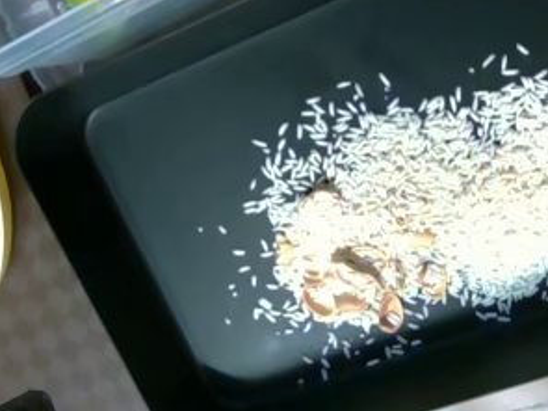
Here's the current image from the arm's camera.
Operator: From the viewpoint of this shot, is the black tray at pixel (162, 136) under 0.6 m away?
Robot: Yep
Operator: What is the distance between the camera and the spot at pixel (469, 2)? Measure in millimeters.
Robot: Approximately 246 mm.
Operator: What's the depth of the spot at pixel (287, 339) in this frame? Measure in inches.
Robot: Maybe 12 in.
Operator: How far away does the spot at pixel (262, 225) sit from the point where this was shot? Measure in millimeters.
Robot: It's roughly 291 mm from the lens.
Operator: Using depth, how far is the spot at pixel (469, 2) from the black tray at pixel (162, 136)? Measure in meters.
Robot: I get 0.15 m.
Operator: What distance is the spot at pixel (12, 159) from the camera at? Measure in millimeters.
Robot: Looks like 311 mm.
